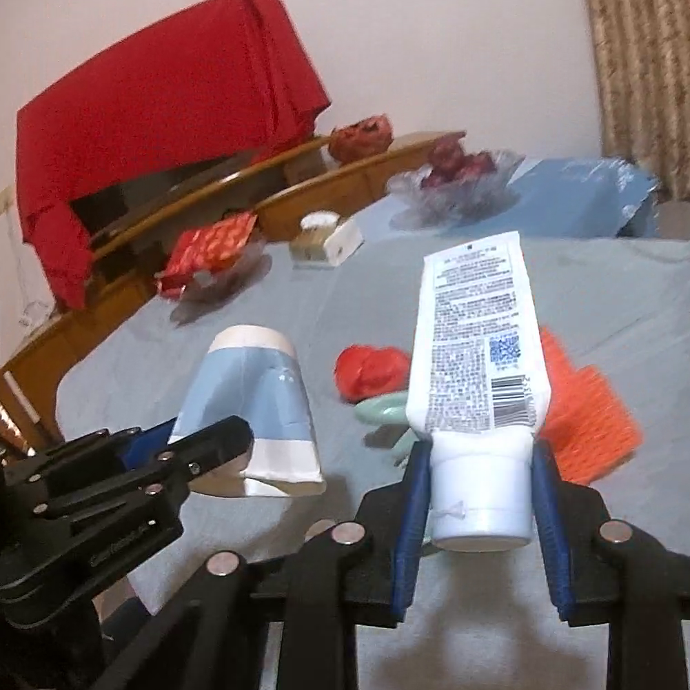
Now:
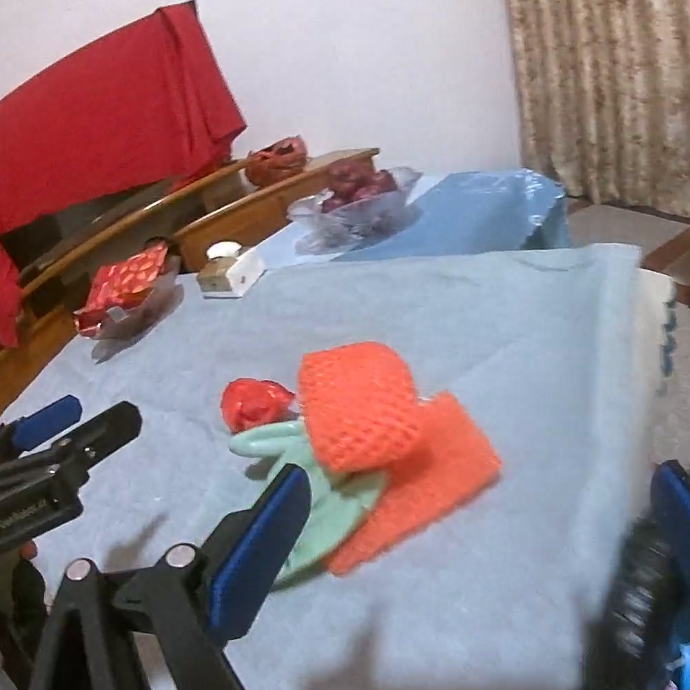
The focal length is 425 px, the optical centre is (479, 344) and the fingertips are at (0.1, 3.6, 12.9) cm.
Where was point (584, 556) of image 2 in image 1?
out of view
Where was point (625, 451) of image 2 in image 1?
out of view
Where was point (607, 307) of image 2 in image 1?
out of view
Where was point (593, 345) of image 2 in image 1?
out of view
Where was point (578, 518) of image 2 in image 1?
out of view
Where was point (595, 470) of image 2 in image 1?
out of view
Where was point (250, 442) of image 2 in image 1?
[382, 410]
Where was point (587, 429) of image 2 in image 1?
out of view
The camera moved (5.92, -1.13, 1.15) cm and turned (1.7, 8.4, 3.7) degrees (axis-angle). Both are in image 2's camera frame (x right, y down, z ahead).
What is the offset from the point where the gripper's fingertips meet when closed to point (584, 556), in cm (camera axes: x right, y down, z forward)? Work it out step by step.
Same point in image 1: out of view, so can't triangulate
Depth by eye: about 19.7 cm
Right of the camera: about 5.5 cm
Down from the camera: about 11.0 cm
From the fingertips = (right, down, depth) - fingertips = (5.5, 11.0, 19.7) - (0.1, 3.6, 12.9) = (5.4, 7.4, 6.8) cm
Is that point where the fingertips would close? no
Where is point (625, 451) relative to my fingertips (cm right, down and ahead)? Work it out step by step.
Same point in image 1: out of view, so can't triangulate
Depth by eye: about 25.4 cm
Right of the camera: about 9.3 cm
Down from the camera: about 6.8 cm
From the fingertips = (right, down, depth) - fingertips = (9.3, 6.8, 25.4) - (0.1, 3.6, 12.9) = (9.2, 3.2, 12.5) cm
Is that point where the fingertips would close? no
